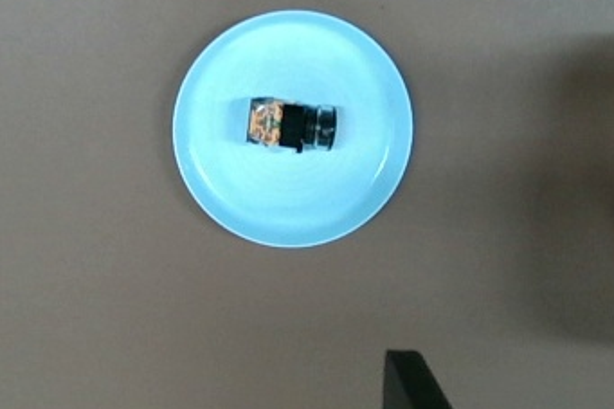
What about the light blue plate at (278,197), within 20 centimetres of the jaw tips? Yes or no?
No

